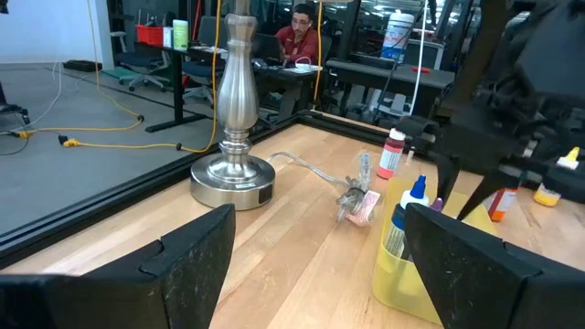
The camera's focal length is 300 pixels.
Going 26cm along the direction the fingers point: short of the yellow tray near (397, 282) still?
No.

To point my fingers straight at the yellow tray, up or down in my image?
Down.

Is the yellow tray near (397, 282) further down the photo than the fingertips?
Yes.

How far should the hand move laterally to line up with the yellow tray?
Right by 8.3cm.

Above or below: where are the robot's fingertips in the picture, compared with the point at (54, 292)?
Above.

